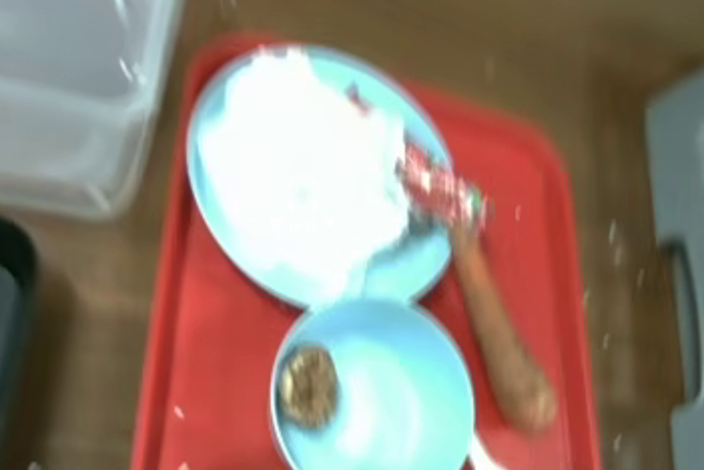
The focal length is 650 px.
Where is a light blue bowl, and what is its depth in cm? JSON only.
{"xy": [380, 464], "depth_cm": 37.8}
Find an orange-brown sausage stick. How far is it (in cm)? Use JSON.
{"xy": [516, 378], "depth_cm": 41.0}
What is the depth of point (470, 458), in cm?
40.8
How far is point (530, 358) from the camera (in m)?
0.417
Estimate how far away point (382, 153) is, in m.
0.410
